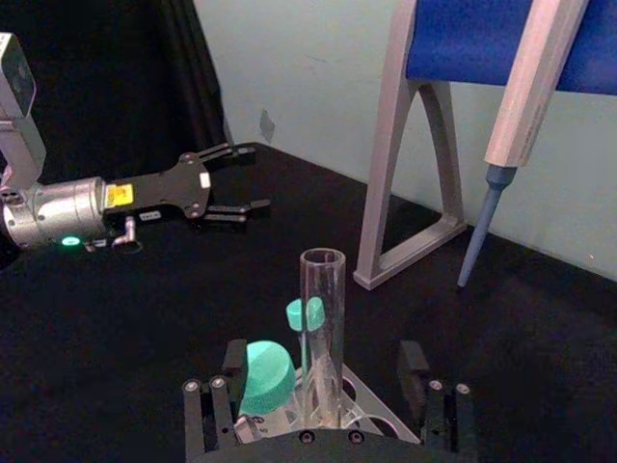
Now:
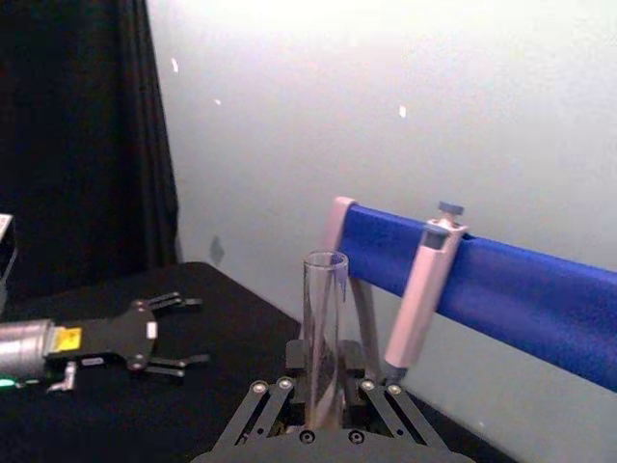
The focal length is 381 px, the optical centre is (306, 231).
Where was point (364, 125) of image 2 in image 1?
out of view
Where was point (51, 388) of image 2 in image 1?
[114, 242]
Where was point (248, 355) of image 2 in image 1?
[313, 217]
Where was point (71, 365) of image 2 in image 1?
[130, 219]
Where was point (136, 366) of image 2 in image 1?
[194, 214]
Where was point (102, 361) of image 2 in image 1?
[160, 215]
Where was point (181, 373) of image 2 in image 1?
[243, 219]
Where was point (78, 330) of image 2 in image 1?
[129, 186]
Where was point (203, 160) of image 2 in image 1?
[236, 20]
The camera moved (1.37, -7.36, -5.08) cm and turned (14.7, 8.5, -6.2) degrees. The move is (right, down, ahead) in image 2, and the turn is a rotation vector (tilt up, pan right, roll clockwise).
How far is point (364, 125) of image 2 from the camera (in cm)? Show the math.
Match in image 1: out of view, so can't triangulate
Estimated depth ≈ 48.4 cm
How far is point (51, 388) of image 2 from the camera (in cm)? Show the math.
Match in image 1: (114, 242)
Lens distortion: small
With the camera's turn undone = (114, 242) rotated by (-14.7, -8.5, 6.2) degrees = (22, 321)
Shift in y = 321 - 388 = -67 px
Pixels from centre = 321 - 231 = 90 px
Depth = (focal length × move down - pixels from centre × move ahead) / shift = (381 × (-7.36) - 90 × (-5.08)) / (-67) = (-2804.16 - (-457.2)) / (-67) = -2346.96 / (-67) = 35.0 cm
